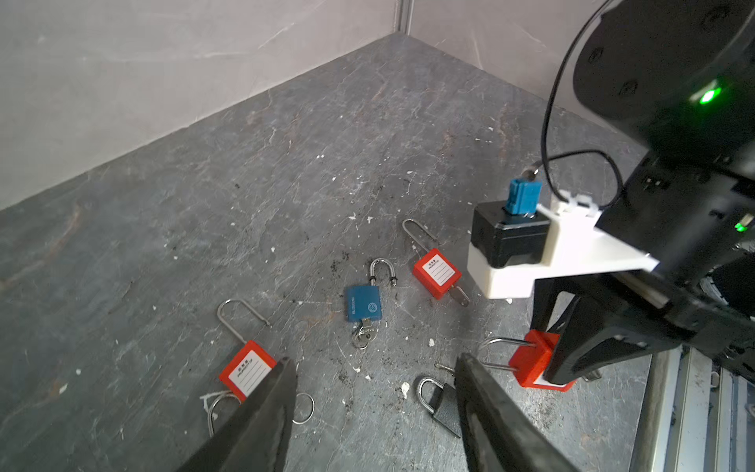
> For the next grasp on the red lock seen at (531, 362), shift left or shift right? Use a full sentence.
Aligning the TCP with the red lock seen at (531, 362) requires a shift to the right.
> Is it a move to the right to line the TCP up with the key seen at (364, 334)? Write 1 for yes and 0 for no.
0
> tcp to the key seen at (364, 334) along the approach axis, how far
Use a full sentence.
The gripper's remaining advance to be level with the key seen at (364, 334) is 14.4 cm.
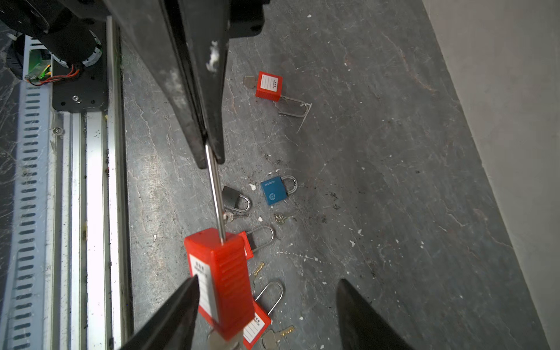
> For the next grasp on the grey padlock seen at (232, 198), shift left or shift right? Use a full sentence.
Aligning the TCP with the grey padlock seen at (232, 198) requires a shift to the left.
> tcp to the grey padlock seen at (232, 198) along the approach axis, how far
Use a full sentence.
The gripper's remaining advance to be level with the grey padlock seen at (232, 198) is 20.4 cm.
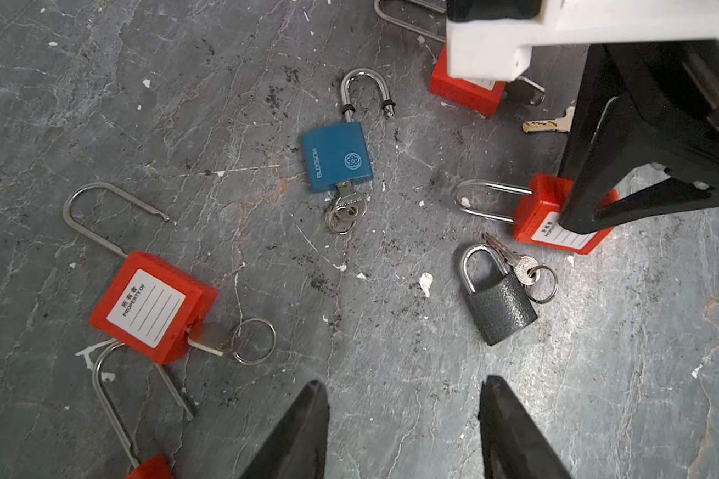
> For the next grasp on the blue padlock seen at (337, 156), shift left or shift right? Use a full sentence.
Aligning the TCP with the blue padlock seen at (337, 156) requires a shift to the left.
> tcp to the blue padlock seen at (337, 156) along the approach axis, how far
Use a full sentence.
The gripper's remaining advance to be level with the blue padlock seen at (337, 156) is 14.6 cm.
